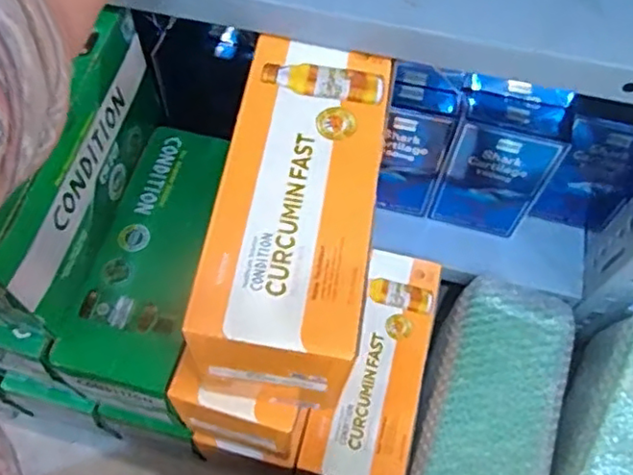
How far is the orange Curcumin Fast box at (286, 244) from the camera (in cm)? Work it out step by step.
Edge pixels: (340, 50), (255, 383)
Physical size: about 21.9 cm
Size in the image = sqrt((340 - 255)^2 + (383 - 50)^2) = 344 px
Focal length: about 620 px
Distance from the camera = focal length * physical size / size in the image = 620 * 21.9 / 344 = 39.5 cm
